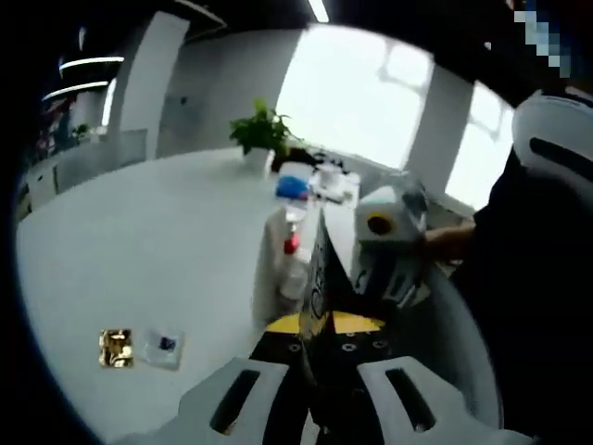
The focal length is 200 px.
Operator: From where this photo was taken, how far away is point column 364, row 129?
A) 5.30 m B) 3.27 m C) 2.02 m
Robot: C) 2.02 m
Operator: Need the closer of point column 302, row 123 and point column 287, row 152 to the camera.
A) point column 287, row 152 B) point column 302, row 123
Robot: A) point column 287, row 152
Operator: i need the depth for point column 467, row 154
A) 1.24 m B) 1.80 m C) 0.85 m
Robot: B) 1.80 m
